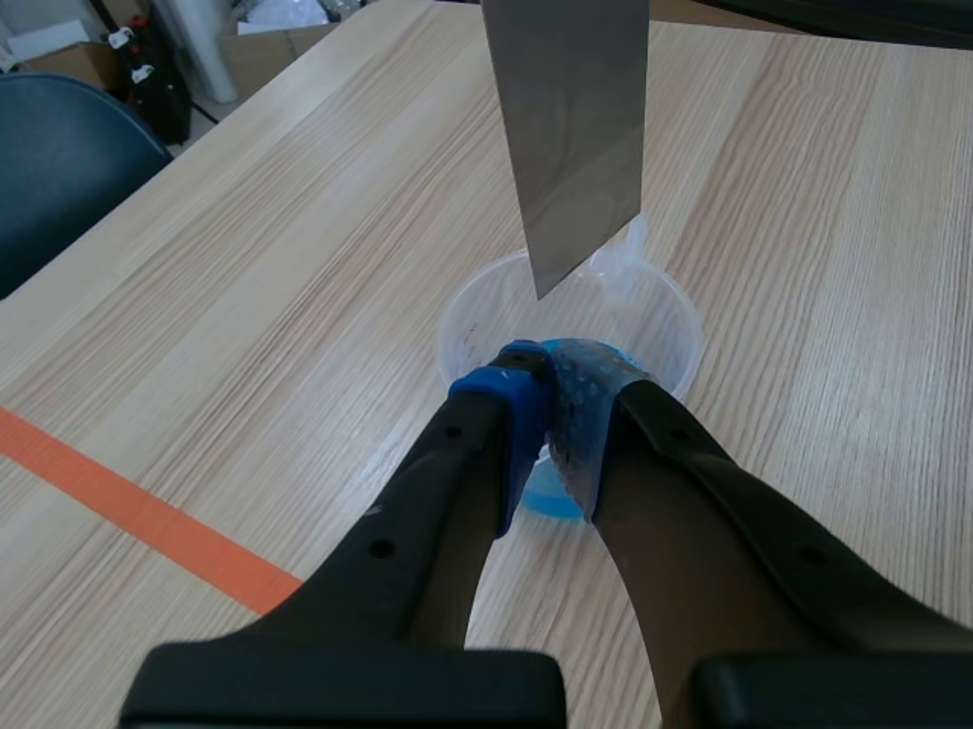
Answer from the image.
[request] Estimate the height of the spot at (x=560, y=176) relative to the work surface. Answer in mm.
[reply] 165 mm
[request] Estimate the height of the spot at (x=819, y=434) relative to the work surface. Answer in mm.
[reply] 0 mm
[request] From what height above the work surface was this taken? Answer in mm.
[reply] 254 mm
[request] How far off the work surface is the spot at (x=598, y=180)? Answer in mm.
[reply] 154 mm
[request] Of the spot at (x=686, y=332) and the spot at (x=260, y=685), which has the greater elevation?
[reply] The spot at (x=260, y=685)
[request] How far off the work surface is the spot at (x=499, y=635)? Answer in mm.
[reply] 0 mm
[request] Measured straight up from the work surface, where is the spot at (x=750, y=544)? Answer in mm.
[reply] 184 mm
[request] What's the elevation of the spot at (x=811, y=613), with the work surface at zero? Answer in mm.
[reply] 189 mm
